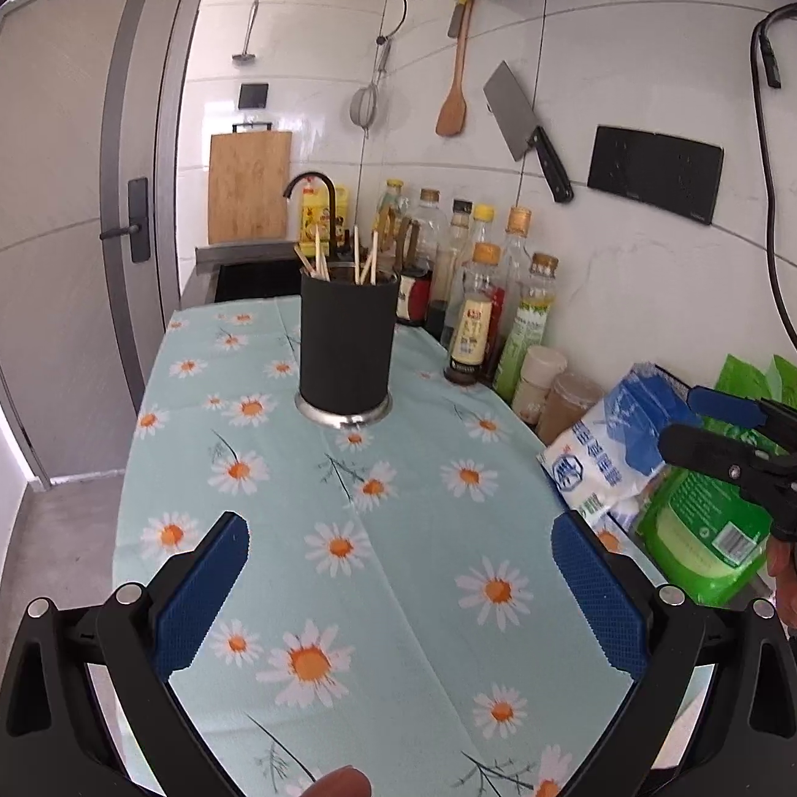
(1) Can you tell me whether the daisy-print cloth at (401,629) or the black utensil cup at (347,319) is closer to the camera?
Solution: daisy-print cloth
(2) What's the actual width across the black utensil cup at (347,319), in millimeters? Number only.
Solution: 100
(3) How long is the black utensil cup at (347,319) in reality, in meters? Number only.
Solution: 0.194
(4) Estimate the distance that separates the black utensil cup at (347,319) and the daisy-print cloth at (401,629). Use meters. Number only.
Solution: 0.283
